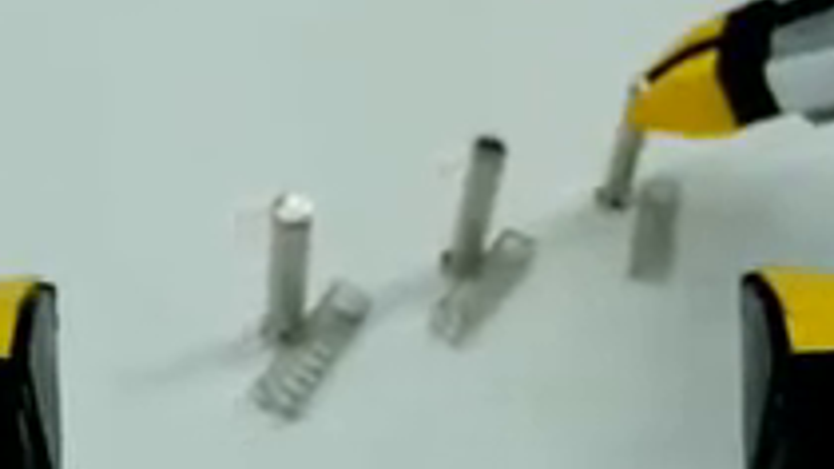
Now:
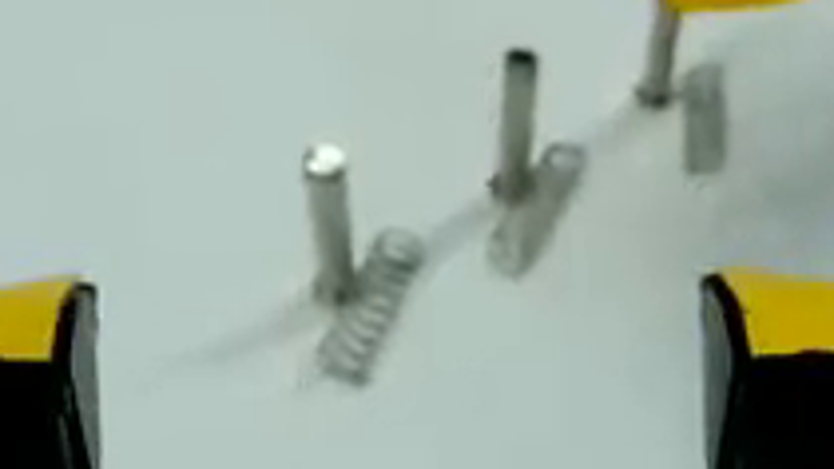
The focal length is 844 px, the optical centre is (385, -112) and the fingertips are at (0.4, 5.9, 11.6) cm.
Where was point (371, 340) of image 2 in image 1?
[308, 383]
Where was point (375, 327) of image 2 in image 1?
[313, 371]
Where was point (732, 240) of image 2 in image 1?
[666, 340]
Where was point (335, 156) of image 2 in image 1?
[303, 207]
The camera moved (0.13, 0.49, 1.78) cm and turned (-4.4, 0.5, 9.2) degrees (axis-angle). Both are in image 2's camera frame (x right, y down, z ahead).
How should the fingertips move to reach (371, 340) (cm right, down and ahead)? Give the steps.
Match in image 1: (308, 383)
Lens distortion: too large to triangulate
Depth by eye ≈ 22.4 cm
Right of the camera ≈ -0.4 cm
Down from the camera ≈ 13.4 cm
From the fingertips = (right, down, depth) - fingertips = (-0.4, 13.4, 22.4) - (0.4, 5.9, 11.6) = (-0.8, 7.5, 10.8) cm
Would the fingertips close on that exact spot? no
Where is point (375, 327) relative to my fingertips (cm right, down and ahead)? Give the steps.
Match in image 1: (313, 371)
Lens distortion: too large to triangulate
Depth by eye ≈ 22.8 cm
Right of the camera ≈ -0.3 cm
Down from the camera ≈ 13.1 cm
From the fingertips = (right, down, depth) - fingertips = (-0.3, 13.1, 22.8) - (0.4, 5.9, 11.6) = (-0.7, 7.2, 11.2) cm
Would the fingertips close on that exact spot? no
